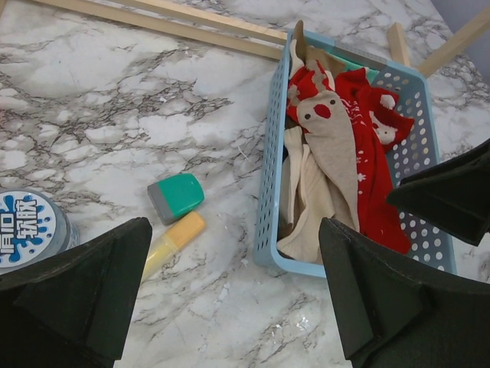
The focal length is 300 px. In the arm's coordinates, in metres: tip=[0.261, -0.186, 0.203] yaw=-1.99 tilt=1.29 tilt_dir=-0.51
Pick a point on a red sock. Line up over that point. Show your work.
Red sock: at (378, 216)
Where the gripper would land: (188, 273)
Offset right in the picture ≈ 0.200 m
Offset up in the picture ≈ 0.062 m
Picture right, in the arm's axes = (cos(yaw), sin(yaw)) = (cos(-1.99), sin(-1.99)) = (-0.407, -0.913)
Picture up, in the arm's axes = (-sin(yaw), cos(yaw)) = (0.913, -0.407)
Move = offset right × picture right + offset up × picture up = 0.200 × (-0.407, -0.913) + 0.062 × (0.913, -0.407) = (-0.025, -0.208) m
Goal = tip + move = (0.261, -0.186) + (-0.025, -0.208) = (0.236, -0.394) m
Length of the move = √((-0.025)² + (-0.208)²) = 0.209 m
Lined up before moving (within 0.02 m)? 0.209 ≥ 0.02, so no
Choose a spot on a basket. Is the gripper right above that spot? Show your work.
Basket: at (417, 153)
Where the gripper would land: (188, 273)
Offset right in the picture ≈ 0.279 m
Offset up in the picture ≈ 0.155 m
Picture right, in the arm's axes = (cos(yaw), sin(yaw)) = (cos(-1.99), sin(-1.99)) = (-0.407, -0.913)
Picture up, in the arm's axes = (-sin(yaw), cos(yaw)) = (0.913, -0.407)
Move = offset right × picture right + offset up × picture up = 0.279 × (-0.407, -0.913) + 0.155 × (0.913, -0.407) = (0.028, -0.318) m
Goal = tip + move = (0.261, -0.186) + (0.028, -0.318) = (0.289, -0.504) m
Length of the move = √(0.028² + (-0.318)²) = 0.319 m
Lined up (within 0.02 m)? 0.319 ≥ 0.02, so no
